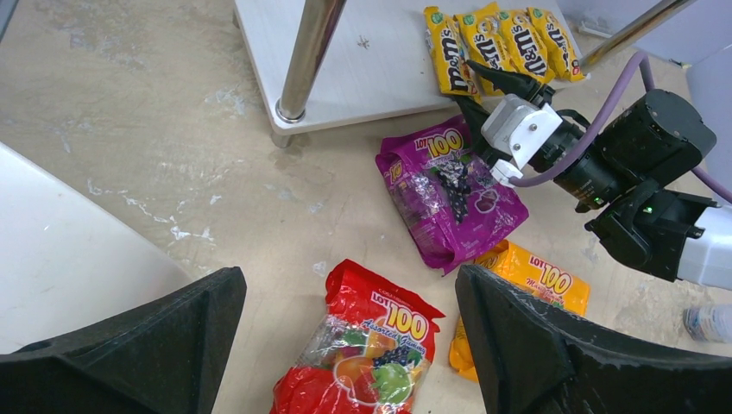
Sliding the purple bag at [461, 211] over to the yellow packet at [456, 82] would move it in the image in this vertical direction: up.
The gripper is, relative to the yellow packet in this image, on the left.
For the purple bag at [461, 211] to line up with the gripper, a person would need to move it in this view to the left.
